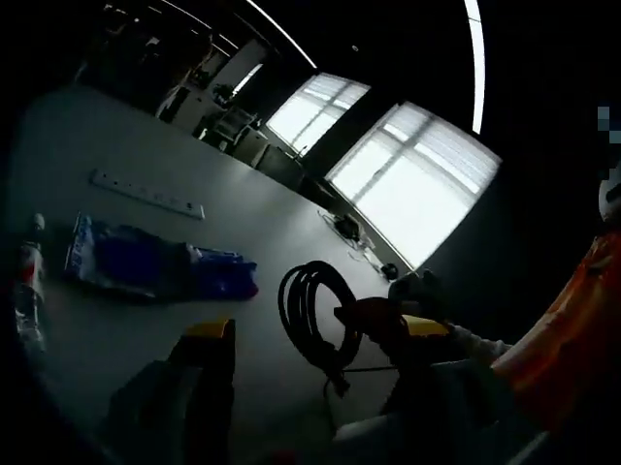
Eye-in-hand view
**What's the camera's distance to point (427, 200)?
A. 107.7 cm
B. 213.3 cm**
B

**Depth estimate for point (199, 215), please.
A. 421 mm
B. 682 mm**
A

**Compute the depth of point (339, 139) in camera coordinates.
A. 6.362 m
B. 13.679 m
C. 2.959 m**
C

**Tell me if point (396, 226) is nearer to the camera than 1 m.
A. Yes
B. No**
B

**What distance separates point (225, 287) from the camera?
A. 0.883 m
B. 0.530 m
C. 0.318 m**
C

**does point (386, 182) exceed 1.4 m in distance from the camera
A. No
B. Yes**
B

